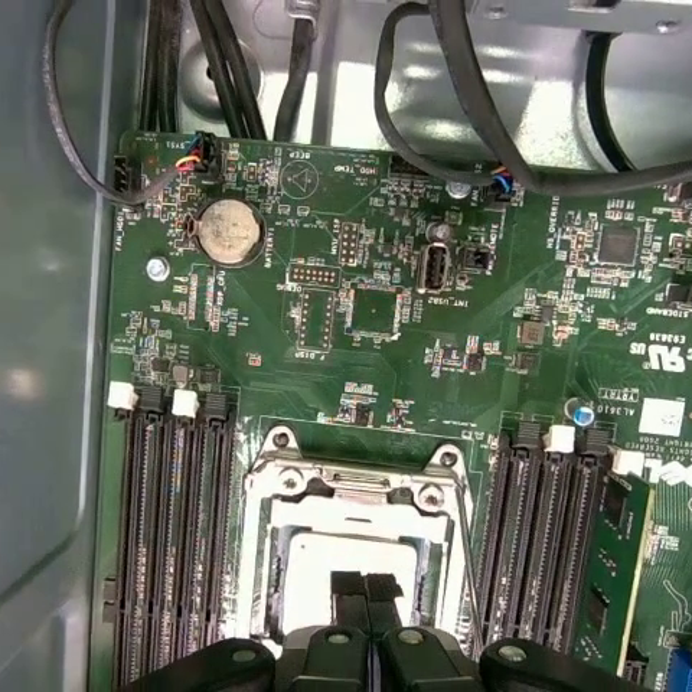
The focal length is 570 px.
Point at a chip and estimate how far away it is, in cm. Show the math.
Pixel: (617, 238)
Edge pixels: (615, 264), (620, 226)
Span in pixels = sqrt((620 - 615)^2 + (264 - 226)^2) = 38 px
Real span: about 1.2 cm
Distance from the camera = focal length * real span / span in pixels = 570 * 1.2 / 38 = 18.0 cm
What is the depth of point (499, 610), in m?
0.192
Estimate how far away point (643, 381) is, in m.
0.183
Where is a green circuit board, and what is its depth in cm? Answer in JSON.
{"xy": [554, 306], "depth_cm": 18.2}
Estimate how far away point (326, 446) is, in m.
0.192
